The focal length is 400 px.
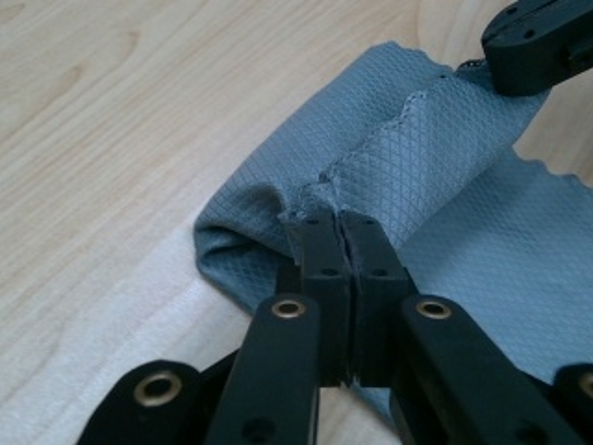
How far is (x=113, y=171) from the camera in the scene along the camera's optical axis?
15.8 cm

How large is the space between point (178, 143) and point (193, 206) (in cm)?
3.2

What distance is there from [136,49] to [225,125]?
0.216 ft

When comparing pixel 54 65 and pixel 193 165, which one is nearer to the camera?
pixel 193 165

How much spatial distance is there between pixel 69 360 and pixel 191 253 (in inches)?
1.96

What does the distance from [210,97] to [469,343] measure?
0.155m

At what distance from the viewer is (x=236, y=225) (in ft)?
0.400

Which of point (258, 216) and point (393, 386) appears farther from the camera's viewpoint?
point (258, 216)

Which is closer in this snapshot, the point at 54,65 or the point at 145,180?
the point at 145,180

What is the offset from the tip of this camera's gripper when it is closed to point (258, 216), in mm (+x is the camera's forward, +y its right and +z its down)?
(5, -21, -10)

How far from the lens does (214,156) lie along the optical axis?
6.50 inches

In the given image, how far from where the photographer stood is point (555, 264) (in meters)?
0.149

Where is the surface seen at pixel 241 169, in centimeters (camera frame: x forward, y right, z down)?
(12.7, -1.7, -1.7)

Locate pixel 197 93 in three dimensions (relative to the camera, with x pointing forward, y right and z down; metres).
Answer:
(0.181, -0.045, -0.058)

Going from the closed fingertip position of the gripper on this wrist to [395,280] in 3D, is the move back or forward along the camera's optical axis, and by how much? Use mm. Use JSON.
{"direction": "back", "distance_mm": 38}

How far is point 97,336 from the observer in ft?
0.420

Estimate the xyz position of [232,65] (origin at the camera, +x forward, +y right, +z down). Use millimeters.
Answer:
(191, -31, -75)

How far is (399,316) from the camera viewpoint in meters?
0.071

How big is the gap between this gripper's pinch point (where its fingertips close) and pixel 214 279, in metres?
0.043

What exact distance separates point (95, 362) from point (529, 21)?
0.552 ft

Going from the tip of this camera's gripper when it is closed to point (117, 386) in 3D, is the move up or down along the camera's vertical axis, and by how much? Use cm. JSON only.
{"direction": "down", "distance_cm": 1.6}

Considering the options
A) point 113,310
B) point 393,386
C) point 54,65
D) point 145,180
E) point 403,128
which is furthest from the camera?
point 54,65

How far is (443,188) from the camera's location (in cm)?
11.7

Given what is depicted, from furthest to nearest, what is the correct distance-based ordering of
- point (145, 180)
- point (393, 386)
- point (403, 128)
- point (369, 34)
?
point (369, 34) → point (145, 180) → point (403, 128) → point (393, 386)

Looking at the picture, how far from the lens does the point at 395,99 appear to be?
0.512 ft

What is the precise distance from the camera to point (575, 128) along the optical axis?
186 millimetres

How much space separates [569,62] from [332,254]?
98mm
